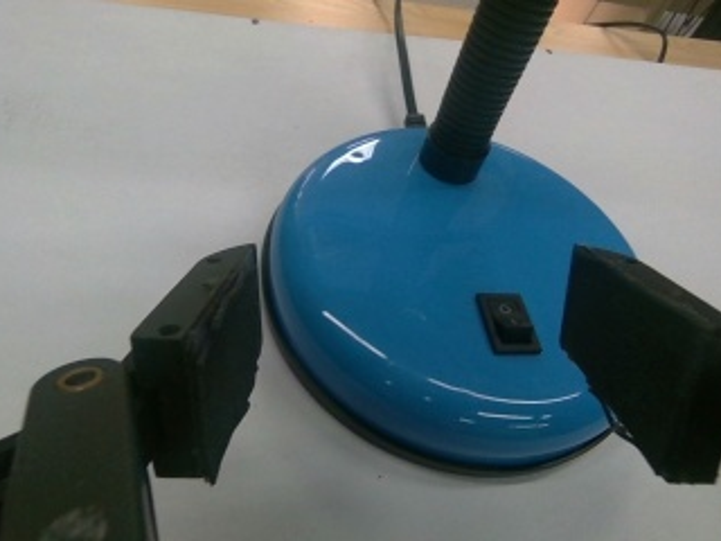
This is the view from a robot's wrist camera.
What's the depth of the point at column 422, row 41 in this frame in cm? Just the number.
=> 31.4
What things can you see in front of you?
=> I can see a round lamp-like base with a switch, a ribbed flexible neck, cables, a pale tabletop and my gripper's jaws.
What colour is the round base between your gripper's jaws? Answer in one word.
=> Blue
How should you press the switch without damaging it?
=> Push gently on one end of the rocker with a closed fingertip while keeping the base steady.
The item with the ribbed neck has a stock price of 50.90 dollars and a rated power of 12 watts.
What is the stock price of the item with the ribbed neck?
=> Its stock price is 50.90 dollars.
